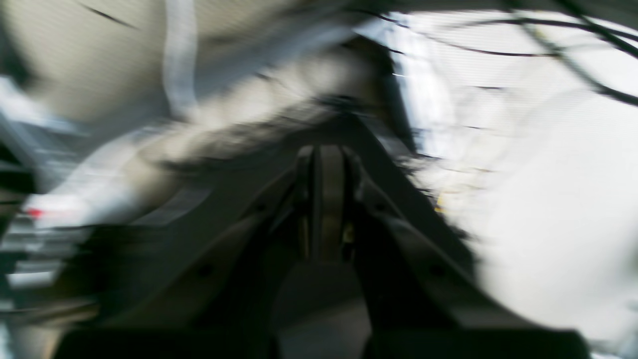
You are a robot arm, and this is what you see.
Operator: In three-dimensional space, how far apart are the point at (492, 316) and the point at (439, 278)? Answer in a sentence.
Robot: Taking depth into account, the point at (492, 316) and the point at (439, 278) are 1.2 centimetres apart.
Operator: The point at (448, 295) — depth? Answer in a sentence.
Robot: From the look of it, the point at (448, 295) is 5.6 centimetres from the camera.
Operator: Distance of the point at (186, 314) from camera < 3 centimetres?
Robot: no
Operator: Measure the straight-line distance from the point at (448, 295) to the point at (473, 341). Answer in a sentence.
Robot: As the crow flies, the point at (448, 295) to the point at (473, 341) is 1.5 centimetres.
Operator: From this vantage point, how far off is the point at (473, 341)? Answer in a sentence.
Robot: The distance from the camera to the point at (473, 341) comes out to 4.1 centimetres.
